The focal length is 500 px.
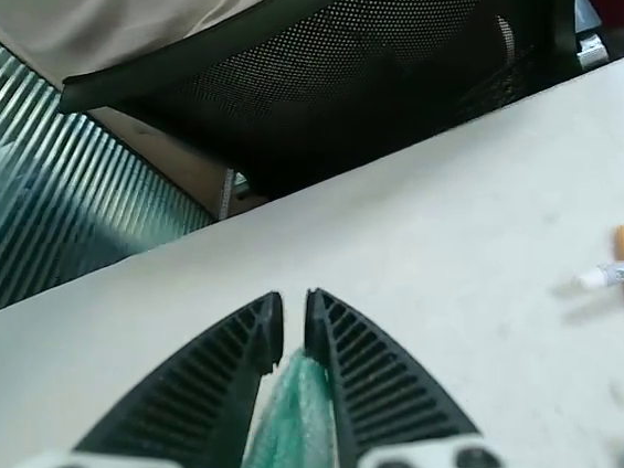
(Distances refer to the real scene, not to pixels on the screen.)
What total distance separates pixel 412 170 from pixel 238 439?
11.43 inches

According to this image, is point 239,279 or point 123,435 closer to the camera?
point 123,435

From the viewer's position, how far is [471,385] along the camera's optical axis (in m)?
0.268

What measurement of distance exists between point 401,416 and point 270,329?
0.145ft

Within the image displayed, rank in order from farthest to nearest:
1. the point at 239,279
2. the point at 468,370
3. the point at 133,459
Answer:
the point at 239,279 → the point at 468,370 → the point at 133,459

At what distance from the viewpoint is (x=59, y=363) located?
1.357 feet

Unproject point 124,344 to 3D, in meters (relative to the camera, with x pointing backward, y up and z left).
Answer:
(-0.393, -0.087, 0.147)

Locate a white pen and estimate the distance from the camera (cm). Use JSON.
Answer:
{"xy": [614, 273], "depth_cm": 26.4}

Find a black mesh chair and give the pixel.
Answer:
(373, 76)

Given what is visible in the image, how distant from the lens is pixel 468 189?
33.6 centimetres

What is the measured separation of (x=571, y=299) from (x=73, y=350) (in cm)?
37.4

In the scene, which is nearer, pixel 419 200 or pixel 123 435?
pixel 123 435

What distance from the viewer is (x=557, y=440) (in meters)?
0.240

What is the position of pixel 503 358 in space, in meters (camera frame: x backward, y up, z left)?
(-0.270, -0.068, -0.104)

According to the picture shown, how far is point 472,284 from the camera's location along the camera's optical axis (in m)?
0.299

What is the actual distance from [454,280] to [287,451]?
8.25 inches

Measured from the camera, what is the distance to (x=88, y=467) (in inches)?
2.96

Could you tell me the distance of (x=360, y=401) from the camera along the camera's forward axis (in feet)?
0.313

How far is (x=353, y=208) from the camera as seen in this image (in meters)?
0.369
